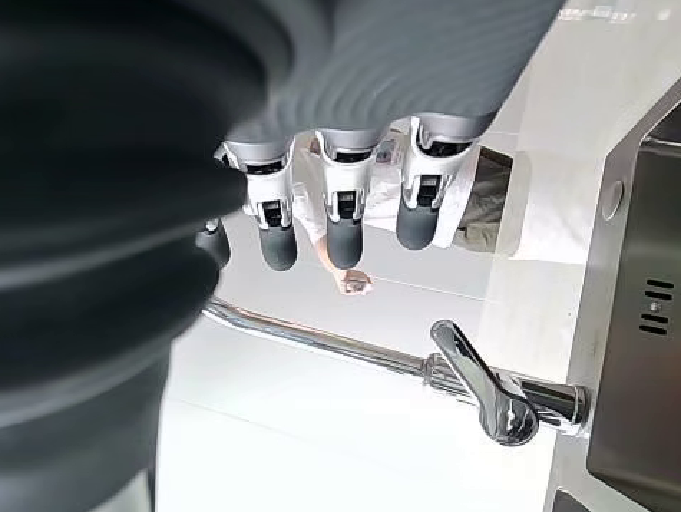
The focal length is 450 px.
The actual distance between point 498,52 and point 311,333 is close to 31.4 cm.
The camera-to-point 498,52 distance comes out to 8.1 cm.
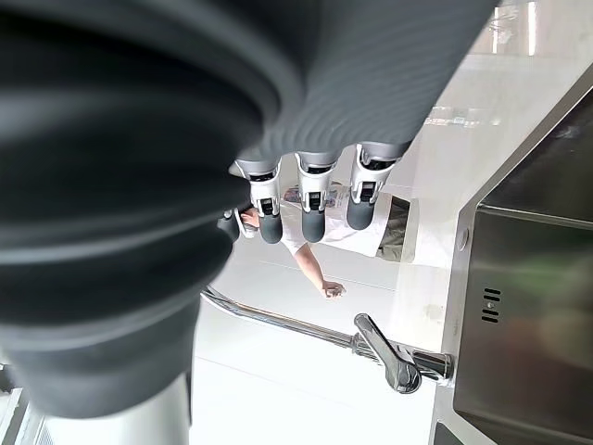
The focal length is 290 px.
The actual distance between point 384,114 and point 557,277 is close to 42.5 cm.
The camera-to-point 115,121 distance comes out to 4.6 cm.
